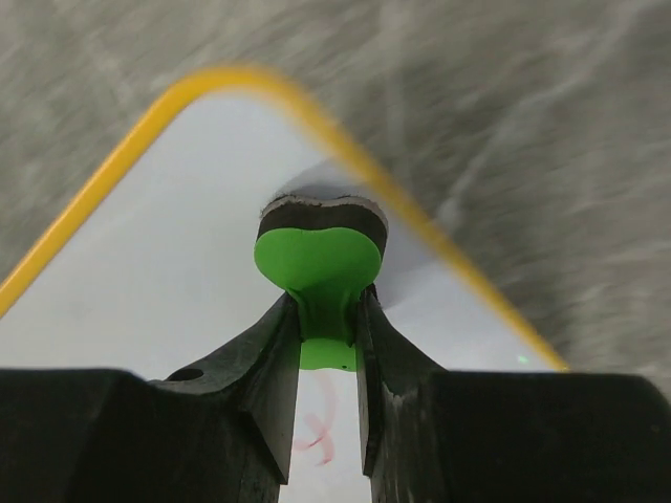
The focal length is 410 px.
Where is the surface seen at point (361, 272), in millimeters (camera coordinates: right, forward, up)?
(4, 90, -5)

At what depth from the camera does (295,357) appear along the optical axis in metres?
0.128

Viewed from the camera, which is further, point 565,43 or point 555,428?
point 565,43

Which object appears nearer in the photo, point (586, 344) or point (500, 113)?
point (500, 113)

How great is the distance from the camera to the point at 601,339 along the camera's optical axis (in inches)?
10.53

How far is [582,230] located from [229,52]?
245mm

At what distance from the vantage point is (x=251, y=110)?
0.392 feet

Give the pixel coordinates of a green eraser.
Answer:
(319, 258)

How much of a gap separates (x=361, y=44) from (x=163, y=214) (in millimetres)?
166

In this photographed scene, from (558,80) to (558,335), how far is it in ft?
0.528

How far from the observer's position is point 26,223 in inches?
13.34

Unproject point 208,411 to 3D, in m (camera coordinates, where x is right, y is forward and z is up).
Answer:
(-0.016, 0.048, -0.019)

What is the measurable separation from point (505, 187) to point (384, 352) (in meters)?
0.193

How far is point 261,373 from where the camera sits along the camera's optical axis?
0.079 metres

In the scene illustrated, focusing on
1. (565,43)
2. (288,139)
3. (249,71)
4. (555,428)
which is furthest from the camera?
(249,71)

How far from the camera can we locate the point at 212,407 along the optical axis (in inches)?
1.98

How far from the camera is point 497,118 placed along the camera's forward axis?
0.239 metres

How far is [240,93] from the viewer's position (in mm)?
119
